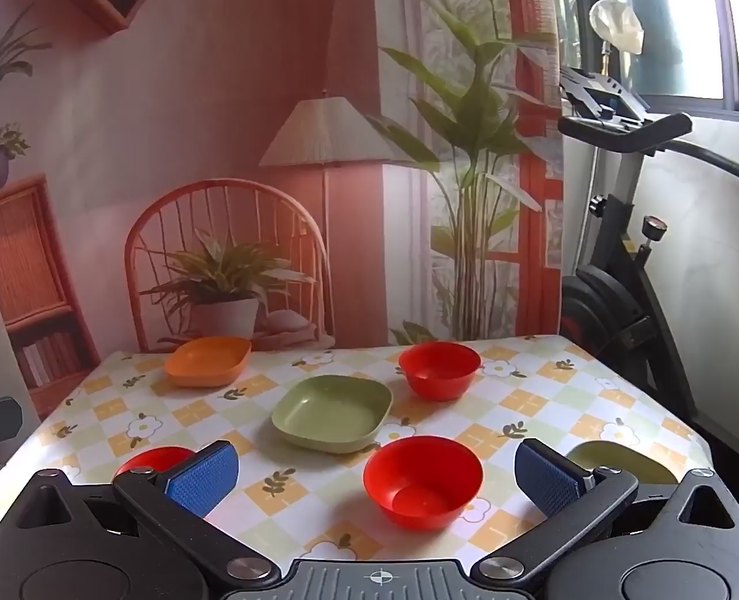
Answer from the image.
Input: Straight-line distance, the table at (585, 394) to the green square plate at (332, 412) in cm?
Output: 37.9 centimetres.
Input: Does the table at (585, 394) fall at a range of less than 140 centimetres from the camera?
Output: Yes.
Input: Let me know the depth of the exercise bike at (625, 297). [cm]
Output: 81.2 centimetres.
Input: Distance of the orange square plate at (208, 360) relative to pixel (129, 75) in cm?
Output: 56.2 centimetres.
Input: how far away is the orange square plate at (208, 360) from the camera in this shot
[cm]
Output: 73.1 centimetres.
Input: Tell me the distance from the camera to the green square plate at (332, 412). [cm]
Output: 56.8 centimetres.
